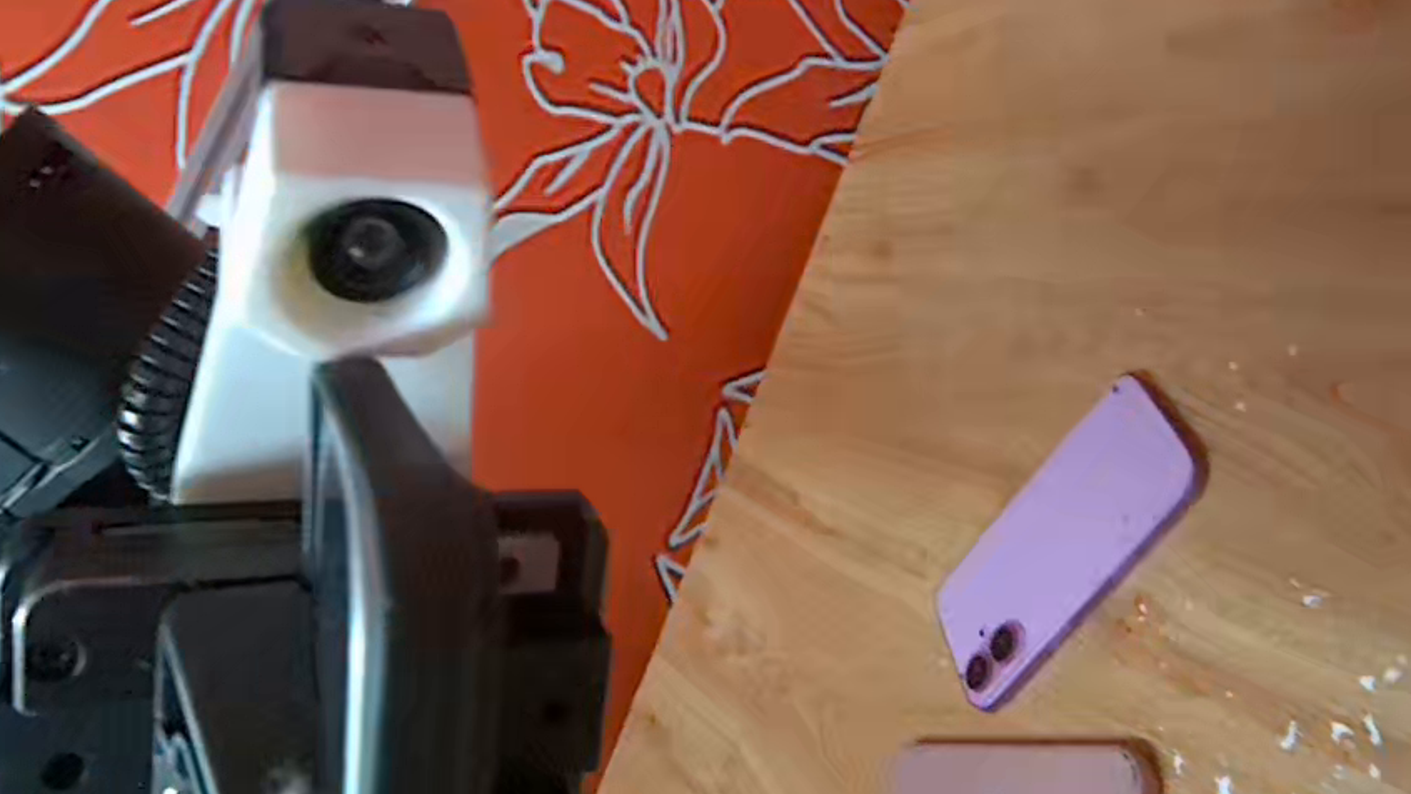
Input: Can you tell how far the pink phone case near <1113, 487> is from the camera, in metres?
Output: around 0.480 metres
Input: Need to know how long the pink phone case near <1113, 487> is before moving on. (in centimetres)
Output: around 14.6 centimetres
